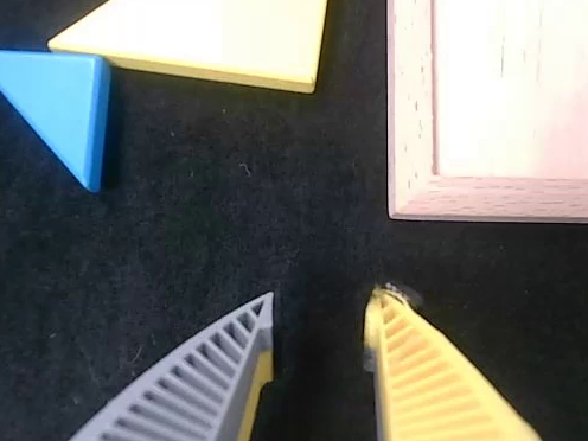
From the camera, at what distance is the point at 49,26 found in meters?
0.14

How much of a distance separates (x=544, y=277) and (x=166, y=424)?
98 millimetres

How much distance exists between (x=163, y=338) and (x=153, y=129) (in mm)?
53

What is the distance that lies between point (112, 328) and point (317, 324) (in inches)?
2.01

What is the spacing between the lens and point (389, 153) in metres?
0.14

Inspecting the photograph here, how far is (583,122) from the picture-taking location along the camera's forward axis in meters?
0.14

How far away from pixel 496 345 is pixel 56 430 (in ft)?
0.36

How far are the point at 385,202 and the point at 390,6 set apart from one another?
5.2 cm

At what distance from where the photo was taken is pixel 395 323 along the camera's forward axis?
11.5 centimetres

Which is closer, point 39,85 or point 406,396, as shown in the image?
point 406,396

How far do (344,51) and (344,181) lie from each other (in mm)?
35

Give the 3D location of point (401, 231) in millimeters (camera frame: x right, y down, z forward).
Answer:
(27, 3, 137)

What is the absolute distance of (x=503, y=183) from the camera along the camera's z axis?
0.446 feet

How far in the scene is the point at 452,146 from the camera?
0.14 m

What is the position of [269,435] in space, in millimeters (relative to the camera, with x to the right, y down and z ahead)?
(-6, 52, 131)

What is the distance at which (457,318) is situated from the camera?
0.13 m

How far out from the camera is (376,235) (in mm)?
137

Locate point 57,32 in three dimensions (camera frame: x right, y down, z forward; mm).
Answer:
(-62, -50, 145)

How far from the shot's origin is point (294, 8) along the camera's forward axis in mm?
138

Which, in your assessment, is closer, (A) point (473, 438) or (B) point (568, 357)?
(A) point (473, 438)

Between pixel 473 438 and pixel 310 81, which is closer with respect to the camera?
pixel 473 438
